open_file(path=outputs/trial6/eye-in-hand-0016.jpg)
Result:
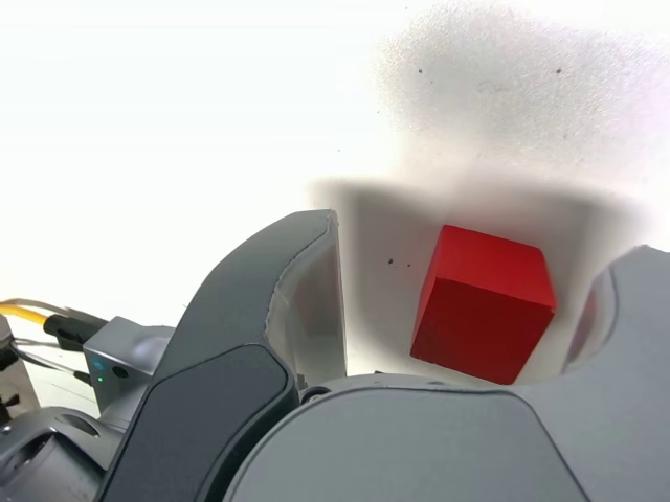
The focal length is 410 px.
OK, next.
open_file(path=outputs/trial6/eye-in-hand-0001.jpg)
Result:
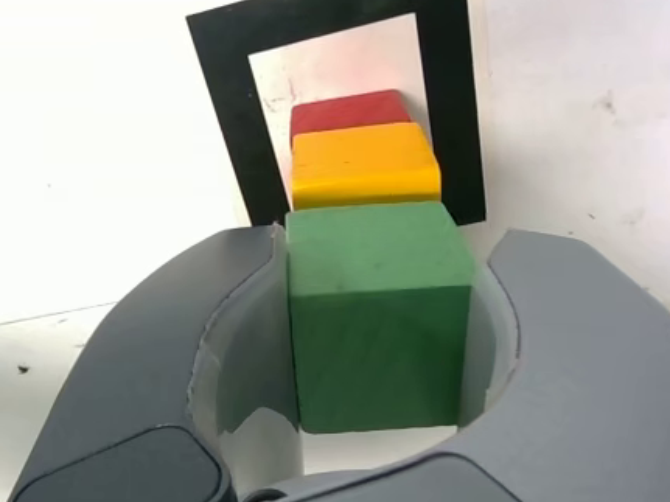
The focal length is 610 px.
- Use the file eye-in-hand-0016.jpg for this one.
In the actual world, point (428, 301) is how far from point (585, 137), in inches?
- The distance separating point (428, 301) and point (585, 137) is roughly 3 inches.
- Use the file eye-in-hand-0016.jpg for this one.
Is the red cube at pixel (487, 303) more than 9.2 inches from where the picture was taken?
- nope
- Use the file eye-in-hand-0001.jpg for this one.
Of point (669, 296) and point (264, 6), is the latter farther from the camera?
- nope
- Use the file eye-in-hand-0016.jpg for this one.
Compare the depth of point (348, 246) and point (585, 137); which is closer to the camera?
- Out of point (348, 246) and point (585, 137), closest to the camera is point (585, 137).
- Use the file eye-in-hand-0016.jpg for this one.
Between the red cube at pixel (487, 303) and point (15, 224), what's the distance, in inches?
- The straight-line distance between the red cube at pixel (487, 303) and point (15, 224) is 11 inches.
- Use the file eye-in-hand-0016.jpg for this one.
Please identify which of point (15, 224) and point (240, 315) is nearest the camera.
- Looking at point (15, 224) and point (240, 315), the camera sits closer to point (240, 315).
